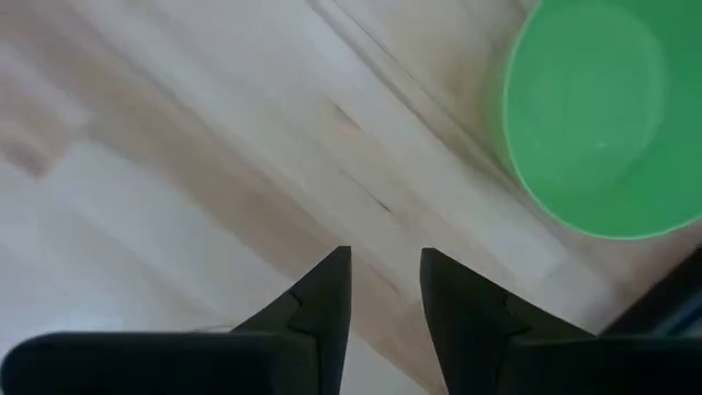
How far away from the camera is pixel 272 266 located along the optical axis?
7.93 inches

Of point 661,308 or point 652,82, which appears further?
point 661,308

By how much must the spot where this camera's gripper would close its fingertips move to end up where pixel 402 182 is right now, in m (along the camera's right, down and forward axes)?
(0.014, -0.028, 0.087)

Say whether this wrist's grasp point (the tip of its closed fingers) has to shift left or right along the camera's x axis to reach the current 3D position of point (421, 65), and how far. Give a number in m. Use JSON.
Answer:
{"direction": "right", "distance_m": 0.023}

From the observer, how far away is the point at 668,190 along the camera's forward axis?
169mm

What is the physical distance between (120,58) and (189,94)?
3.8 centimetres

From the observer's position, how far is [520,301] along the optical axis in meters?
0.07

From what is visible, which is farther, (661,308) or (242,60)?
(661,308)

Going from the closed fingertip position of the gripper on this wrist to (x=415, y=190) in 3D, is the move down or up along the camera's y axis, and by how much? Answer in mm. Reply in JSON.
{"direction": "up", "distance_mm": 24}

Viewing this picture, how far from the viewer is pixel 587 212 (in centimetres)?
17.5

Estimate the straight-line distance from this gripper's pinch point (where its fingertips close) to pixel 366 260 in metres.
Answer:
0.10

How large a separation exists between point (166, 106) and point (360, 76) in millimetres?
102

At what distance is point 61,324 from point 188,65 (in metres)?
0.16

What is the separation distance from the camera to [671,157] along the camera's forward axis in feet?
0.58

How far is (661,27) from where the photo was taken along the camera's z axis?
18.4 cm

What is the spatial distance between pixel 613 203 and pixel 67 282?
29.5 centimetres

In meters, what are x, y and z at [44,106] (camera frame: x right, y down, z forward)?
(-0.160, -0.048, 0.180)

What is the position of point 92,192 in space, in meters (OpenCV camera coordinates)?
(-0.142, -0.004, 0.189)

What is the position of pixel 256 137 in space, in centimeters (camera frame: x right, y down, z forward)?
(-5.4, -3.3, 18.8)

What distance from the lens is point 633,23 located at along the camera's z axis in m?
0.18

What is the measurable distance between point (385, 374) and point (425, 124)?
0.15m

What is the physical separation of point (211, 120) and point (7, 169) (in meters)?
0.11

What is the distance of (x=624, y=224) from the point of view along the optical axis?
0.544ft

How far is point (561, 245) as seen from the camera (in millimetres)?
208

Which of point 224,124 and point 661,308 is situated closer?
point 224,124
